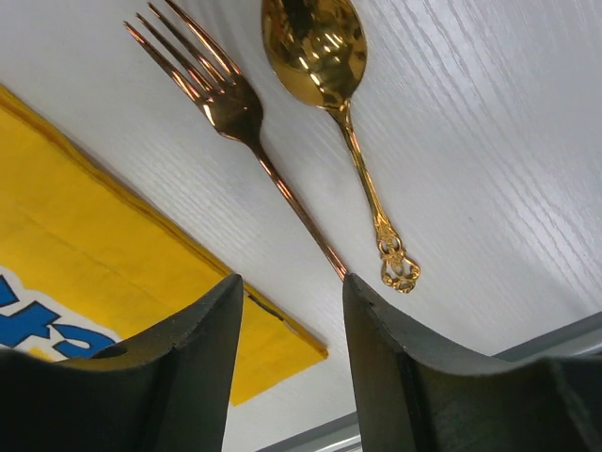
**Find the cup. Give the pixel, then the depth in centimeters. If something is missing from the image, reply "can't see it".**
can't see it

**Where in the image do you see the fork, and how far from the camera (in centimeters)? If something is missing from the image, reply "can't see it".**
(236, 104), 15.1 centimetres

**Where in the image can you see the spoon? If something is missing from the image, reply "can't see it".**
(315, 48)

